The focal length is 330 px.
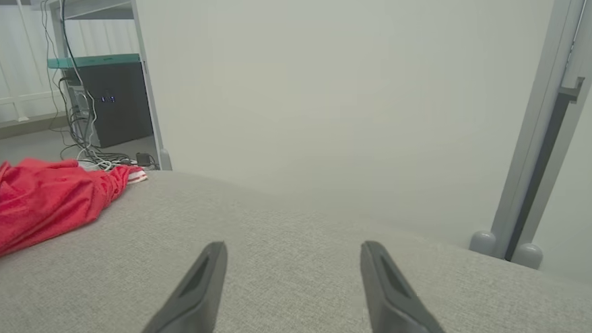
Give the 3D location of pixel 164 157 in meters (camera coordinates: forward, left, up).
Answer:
(1.095, 0.431, 0.027)

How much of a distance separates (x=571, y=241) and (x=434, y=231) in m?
0.207

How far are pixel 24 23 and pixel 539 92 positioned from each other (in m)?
2.995

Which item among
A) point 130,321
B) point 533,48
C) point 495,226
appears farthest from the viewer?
point 495,226

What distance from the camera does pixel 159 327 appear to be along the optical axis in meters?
0.067

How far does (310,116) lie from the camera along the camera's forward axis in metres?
0.740

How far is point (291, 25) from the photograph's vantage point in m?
0.709

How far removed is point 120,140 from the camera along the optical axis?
2.100 m

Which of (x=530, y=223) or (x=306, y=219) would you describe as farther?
(x=530, y=223)

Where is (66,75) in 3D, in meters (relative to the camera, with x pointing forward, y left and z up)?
(1.855, 1.251, 0.492)

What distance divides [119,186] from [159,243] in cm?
16.8

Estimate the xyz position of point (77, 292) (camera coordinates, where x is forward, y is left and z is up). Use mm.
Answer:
(234, 166, -94)

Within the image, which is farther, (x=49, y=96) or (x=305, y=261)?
(x=49, y=96)

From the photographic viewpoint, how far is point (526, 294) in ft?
0.812

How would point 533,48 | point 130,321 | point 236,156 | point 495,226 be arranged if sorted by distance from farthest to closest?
point 236,156, point 495,226, point 533,48, point 130,321

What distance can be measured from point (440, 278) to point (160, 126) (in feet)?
3.270

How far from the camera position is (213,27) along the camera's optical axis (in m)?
0.827

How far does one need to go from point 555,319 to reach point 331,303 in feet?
0.509

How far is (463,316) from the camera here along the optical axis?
0.215 m

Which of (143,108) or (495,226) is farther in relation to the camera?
(143,108)

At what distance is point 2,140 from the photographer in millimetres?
2228

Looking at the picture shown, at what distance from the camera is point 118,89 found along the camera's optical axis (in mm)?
2024

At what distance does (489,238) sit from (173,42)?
0.869 meters
